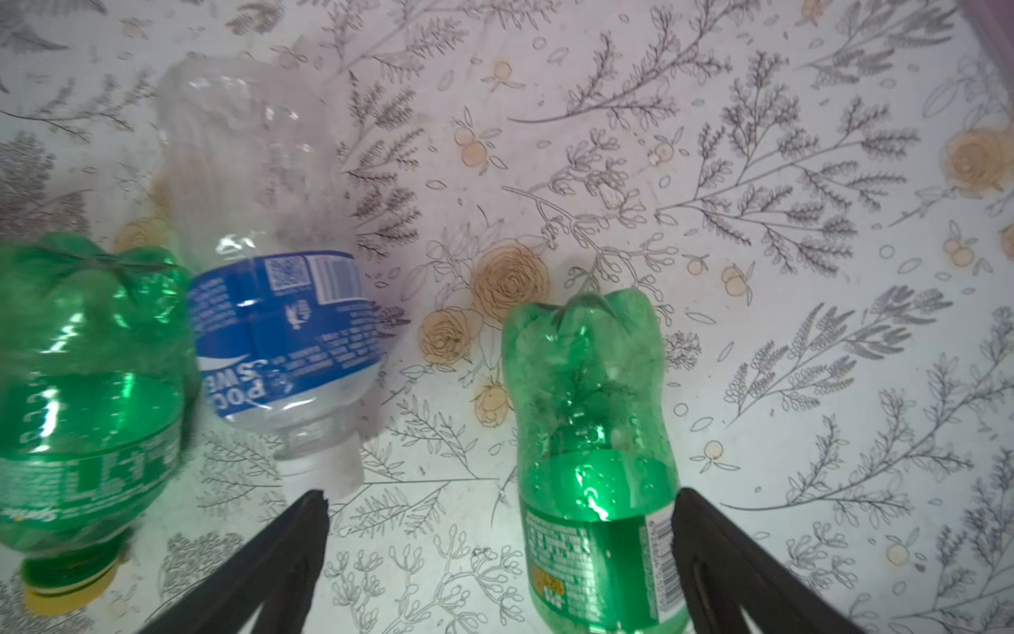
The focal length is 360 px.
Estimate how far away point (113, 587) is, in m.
0.187
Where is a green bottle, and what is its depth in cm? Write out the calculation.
Pixel: (593, 439)
Endpoints: (519, 476), (673, 459)
Apparent size = √((673 - 519)² + (476 - 459)²) = 155 px
Real size ≈ 5.5 cm
Distance from the camera = focal length · real size / apparent size = 360 · 5.5 / 155 = 12.8 cm
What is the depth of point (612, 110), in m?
0.177
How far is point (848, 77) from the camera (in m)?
0.169
